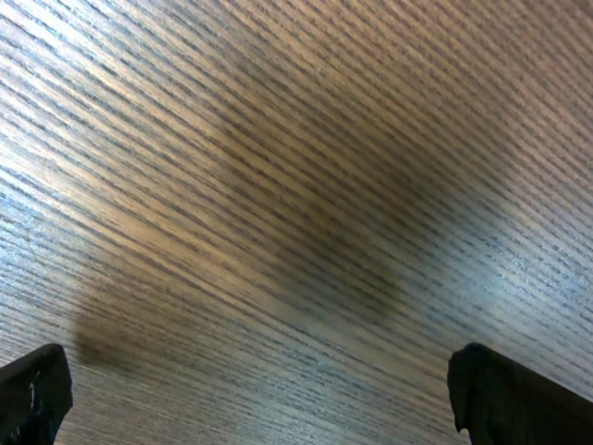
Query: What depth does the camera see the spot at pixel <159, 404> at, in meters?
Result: ~0.109m
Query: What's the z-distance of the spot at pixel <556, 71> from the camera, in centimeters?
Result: ~9.5cm
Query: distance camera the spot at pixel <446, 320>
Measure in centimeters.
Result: ~11.5cm
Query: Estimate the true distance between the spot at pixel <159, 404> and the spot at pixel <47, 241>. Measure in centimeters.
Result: ~5.5cm
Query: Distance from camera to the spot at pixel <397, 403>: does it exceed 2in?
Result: yep
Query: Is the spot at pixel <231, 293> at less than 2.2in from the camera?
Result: nope
